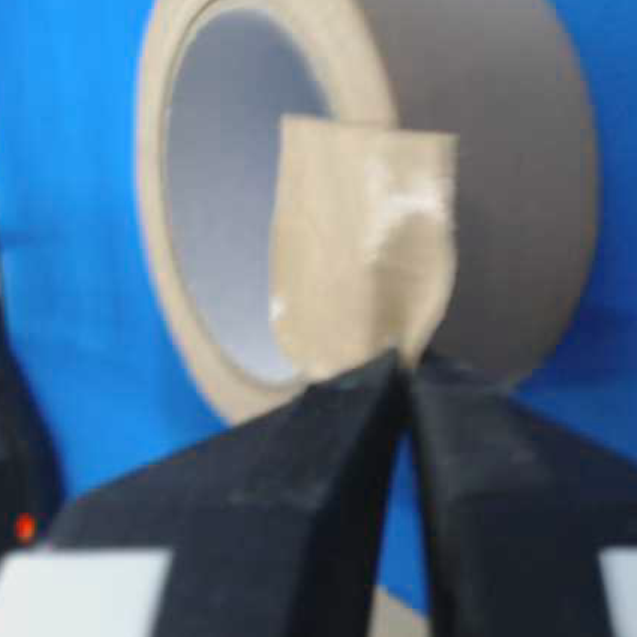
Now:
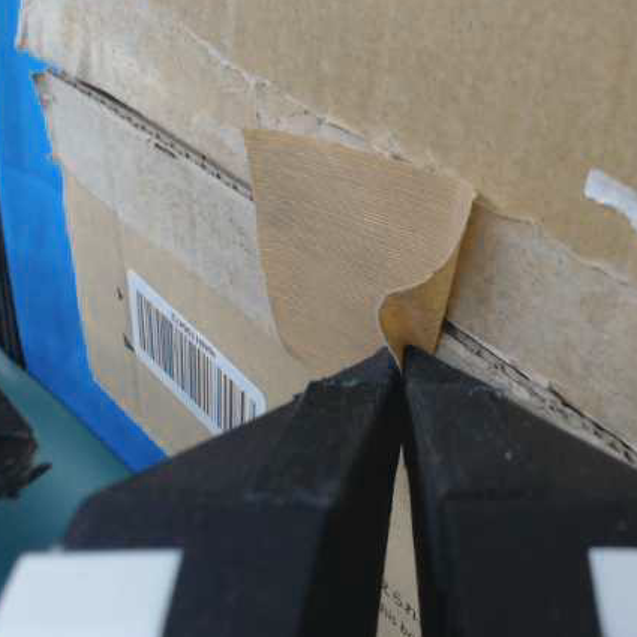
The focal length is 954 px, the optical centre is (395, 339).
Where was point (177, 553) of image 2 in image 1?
on the gripper
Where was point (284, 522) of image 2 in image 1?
on the gripper
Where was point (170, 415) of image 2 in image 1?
out of view
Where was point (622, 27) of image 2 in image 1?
out of view
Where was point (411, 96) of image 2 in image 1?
out of view
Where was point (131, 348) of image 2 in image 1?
out of view
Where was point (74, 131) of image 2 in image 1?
out of view
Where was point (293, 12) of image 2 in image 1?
out of view
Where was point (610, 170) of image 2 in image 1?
out of view
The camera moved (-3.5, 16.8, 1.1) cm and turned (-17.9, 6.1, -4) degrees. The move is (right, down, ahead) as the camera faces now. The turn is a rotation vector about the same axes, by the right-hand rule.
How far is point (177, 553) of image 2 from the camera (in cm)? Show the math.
In image 1: it moves with the camera, so can't triangulate
Depth ~ 6.8 cm
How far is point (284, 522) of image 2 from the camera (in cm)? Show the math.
In image 1: it moves with the camera, so can't triangulate
Depth ~ 7.1 cm
